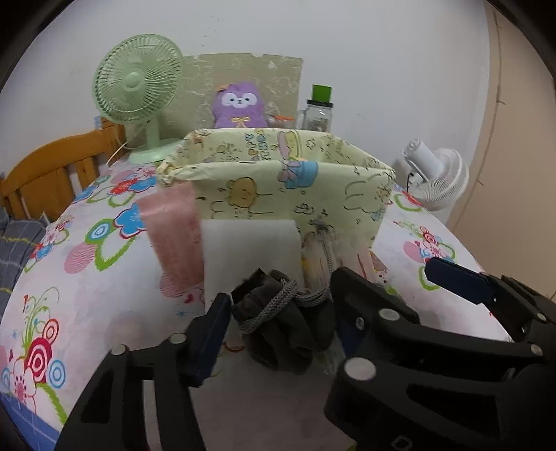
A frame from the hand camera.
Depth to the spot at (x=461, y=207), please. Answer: 90.6 cm
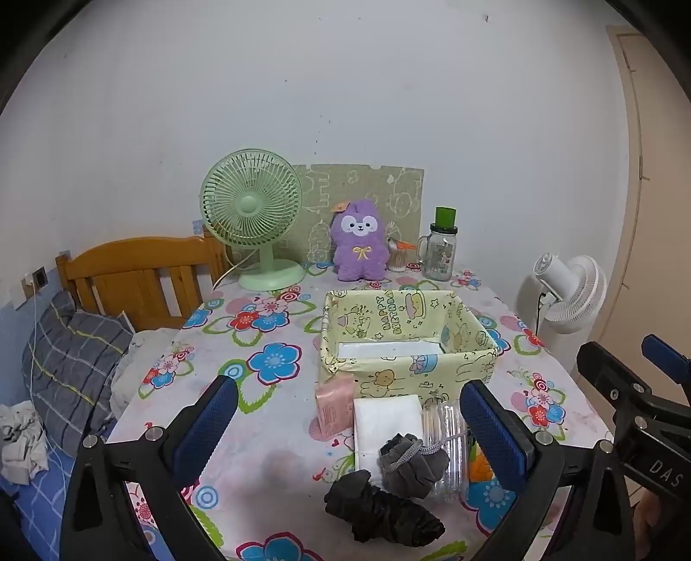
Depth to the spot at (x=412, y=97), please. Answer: 55.8 cm
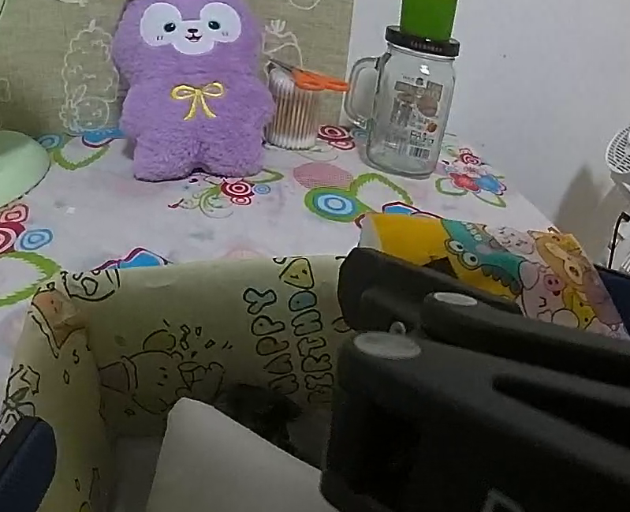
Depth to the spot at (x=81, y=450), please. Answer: 13.9 cm
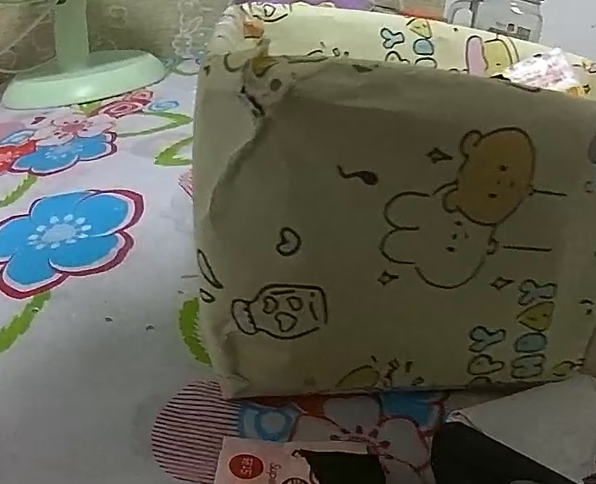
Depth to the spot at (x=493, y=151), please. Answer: 10.6 cm
